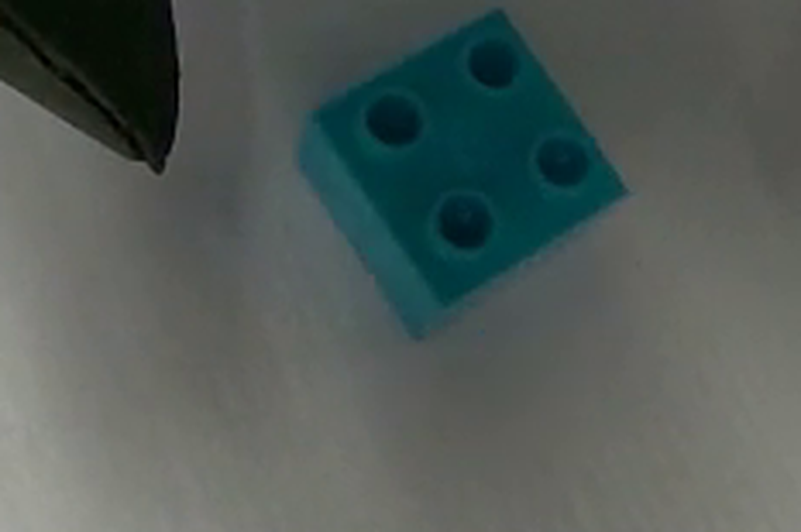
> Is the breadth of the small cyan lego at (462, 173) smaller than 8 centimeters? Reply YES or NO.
YES.
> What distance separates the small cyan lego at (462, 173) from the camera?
17 centimeters.
